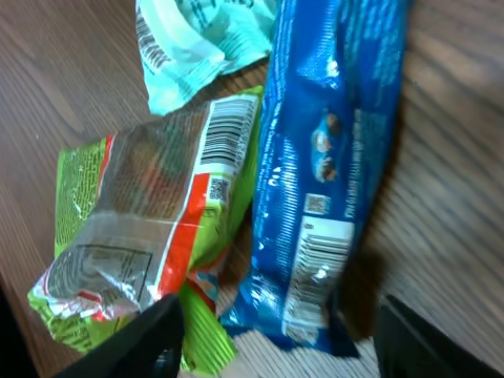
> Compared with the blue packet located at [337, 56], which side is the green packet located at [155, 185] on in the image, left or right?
left
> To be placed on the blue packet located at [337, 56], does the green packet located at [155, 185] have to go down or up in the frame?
up
